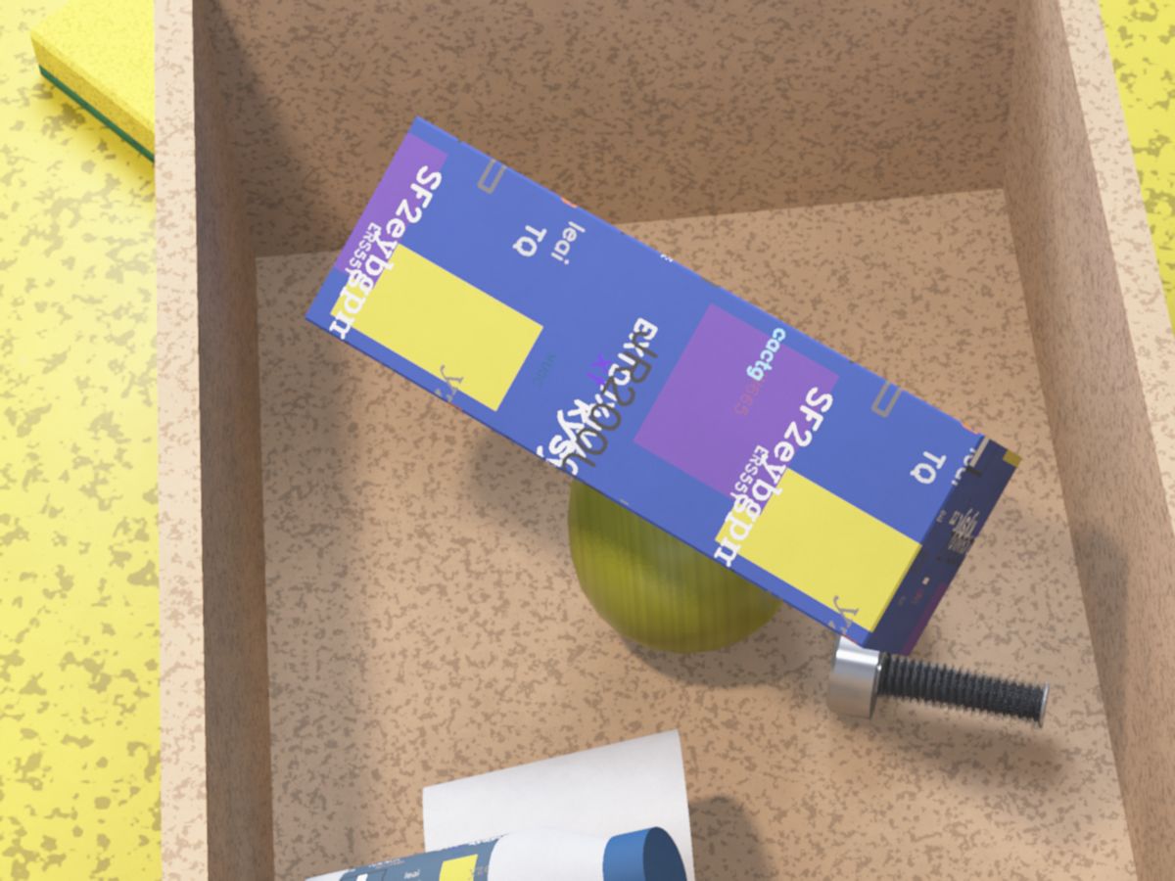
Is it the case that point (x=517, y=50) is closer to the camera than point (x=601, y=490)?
Nope

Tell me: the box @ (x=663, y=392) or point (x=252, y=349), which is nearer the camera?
The box @ (x=663, y=392)

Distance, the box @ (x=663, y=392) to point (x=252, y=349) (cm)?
About 23.8 centimeters

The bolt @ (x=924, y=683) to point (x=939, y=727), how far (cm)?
About 2.1 centimeters

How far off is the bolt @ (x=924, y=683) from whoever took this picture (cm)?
About 110.8 centimeters

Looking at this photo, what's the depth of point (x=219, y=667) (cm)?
About 99.3 centimeters

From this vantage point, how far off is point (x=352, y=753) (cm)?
About 112.5 centimeters

